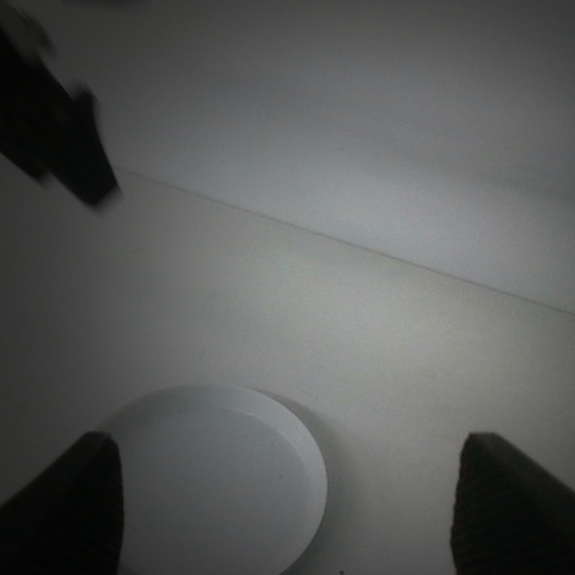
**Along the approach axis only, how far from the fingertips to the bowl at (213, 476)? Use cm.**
Roughly 35.3 centimetres

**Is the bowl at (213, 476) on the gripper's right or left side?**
Left

